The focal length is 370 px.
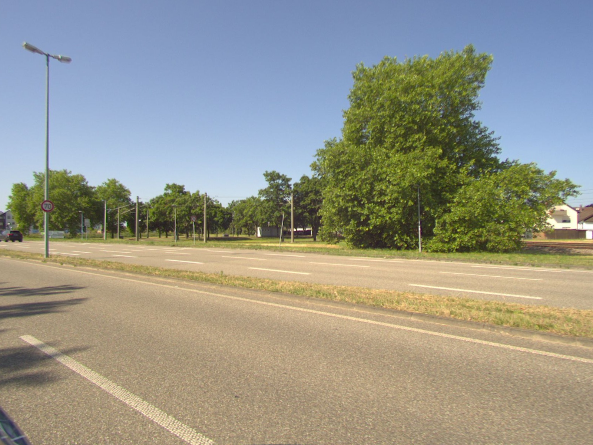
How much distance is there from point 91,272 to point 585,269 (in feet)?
62.7

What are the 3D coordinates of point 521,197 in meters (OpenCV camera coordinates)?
(16.41, -1.78, 27.67)

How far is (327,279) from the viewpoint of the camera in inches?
466

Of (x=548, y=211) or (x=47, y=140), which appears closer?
(x=47, y=140)

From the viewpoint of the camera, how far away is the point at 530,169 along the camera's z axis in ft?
96.7

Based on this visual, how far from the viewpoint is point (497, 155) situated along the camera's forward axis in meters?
32.6

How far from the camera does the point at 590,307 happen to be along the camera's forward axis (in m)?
7.61

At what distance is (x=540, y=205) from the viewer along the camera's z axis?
29.3 m

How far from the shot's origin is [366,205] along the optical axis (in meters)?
28.0

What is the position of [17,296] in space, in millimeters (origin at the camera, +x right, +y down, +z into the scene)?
(-6313, 1633, 8120)

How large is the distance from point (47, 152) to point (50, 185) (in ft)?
231

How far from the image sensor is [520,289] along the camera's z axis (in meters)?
9.99

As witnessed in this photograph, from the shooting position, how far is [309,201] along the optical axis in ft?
210

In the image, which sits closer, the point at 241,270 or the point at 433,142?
the point at 241,270

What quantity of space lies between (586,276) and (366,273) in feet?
24.5

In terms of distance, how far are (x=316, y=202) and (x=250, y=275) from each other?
54.5 m

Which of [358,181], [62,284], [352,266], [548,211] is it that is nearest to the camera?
[62,284]

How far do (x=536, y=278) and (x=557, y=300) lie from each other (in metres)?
4.61

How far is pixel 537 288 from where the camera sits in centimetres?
1021

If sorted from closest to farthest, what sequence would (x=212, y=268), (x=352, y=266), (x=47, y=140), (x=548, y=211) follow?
(x=212, y=268) < (x=352, y=266) < (x=47, y=140) < (x=548, y=211)

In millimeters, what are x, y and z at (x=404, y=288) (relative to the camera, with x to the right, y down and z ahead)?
(2929, 1749, 10234)

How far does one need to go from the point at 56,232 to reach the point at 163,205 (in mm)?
28749

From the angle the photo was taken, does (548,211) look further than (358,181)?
Yes
